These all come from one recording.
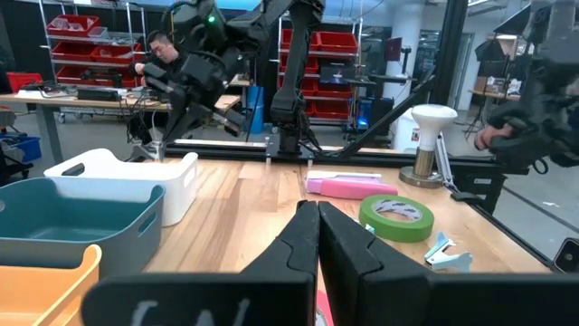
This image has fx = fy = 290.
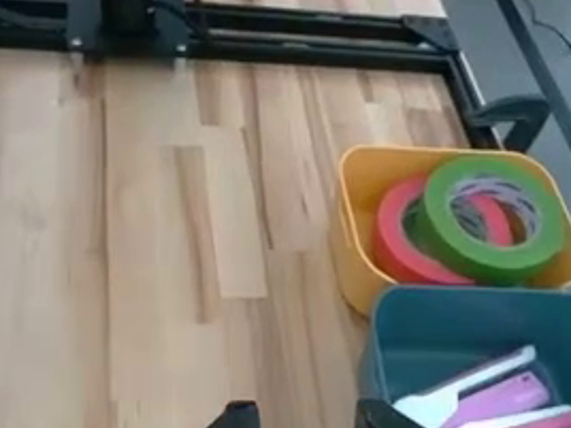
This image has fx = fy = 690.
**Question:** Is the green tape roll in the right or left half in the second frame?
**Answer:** Right

